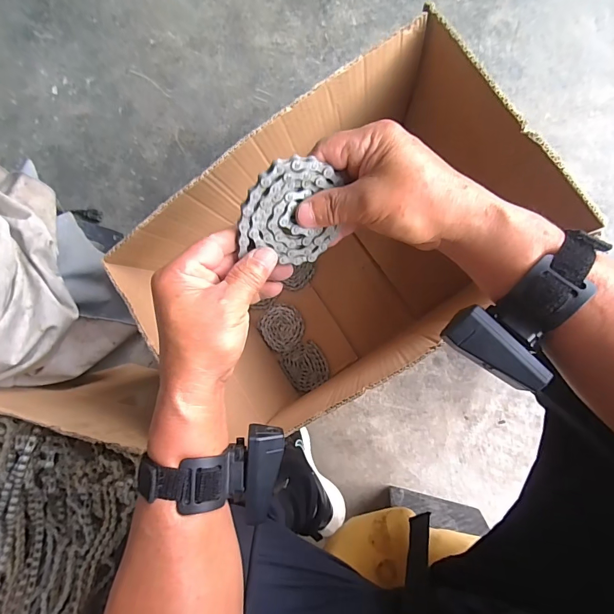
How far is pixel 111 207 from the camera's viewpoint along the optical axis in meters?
0.87

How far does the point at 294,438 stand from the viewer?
2.391 ft

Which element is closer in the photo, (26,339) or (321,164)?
(321,164)

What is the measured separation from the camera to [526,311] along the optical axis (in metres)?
0.24

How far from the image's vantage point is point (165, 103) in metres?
0.85

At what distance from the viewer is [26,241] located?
0.52 meters

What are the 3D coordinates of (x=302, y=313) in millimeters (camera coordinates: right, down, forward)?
(-9, 14, 780)

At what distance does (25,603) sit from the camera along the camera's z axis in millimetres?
505

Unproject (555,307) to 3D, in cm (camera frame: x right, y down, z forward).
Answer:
(15.1, 0.0, 22.7)

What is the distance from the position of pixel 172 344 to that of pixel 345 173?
6.93 inches

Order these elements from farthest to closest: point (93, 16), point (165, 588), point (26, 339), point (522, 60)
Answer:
point (93, 16) > point (522, 60) > point (26, 339) > point (165, 588)

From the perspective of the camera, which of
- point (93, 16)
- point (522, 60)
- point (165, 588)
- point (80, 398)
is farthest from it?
point (93, 16)

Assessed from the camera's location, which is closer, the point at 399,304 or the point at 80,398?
the point at 80,398

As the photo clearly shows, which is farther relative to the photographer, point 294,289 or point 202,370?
point 294,289

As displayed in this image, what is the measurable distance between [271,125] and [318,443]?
0.61 m

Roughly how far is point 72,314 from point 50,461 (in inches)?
7.86

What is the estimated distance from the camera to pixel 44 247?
52.4 centimetres

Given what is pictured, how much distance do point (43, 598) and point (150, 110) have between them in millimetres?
907

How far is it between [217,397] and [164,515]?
0.270 feet

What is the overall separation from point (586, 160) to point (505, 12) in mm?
331

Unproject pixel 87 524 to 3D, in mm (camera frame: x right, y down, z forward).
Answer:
(-281, 278, 479)

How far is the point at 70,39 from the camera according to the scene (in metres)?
0.88

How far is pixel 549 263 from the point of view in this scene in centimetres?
23.2
